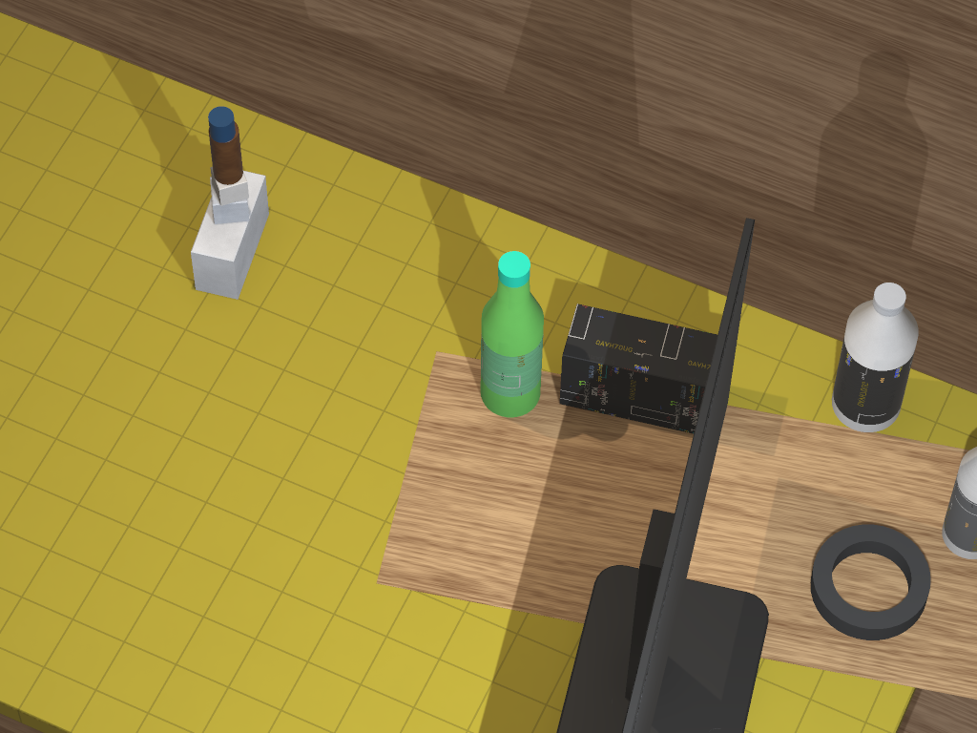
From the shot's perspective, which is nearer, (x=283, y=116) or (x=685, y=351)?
(x=685, y=351)

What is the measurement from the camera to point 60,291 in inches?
123.47

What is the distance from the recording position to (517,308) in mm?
2919

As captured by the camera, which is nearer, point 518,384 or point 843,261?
point 518,384

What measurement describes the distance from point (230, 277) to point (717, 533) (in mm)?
553

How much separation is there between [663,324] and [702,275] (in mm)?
1028

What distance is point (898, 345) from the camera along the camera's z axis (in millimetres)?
2936

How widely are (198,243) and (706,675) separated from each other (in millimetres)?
668

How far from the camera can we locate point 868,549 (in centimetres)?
298.1

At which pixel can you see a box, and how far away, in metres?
(635, 368), 2.984 metres

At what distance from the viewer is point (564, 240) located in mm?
3175

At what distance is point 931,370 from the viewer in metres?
3.957

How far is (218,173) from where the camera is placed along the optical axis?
3027 mm

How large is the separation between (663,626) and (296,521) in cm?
54.3

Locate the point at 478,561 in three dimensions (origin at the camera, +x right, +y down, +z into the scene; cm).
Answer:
(-1.0, 18.8, 297.9)

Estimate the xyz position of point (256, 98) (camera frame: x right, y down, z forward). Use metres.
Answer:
(-0.314, -0.362, 4.172)

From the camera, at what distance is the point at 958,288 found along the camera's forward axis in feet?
13.199

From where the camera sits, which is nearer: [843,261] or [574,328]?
[574,328]
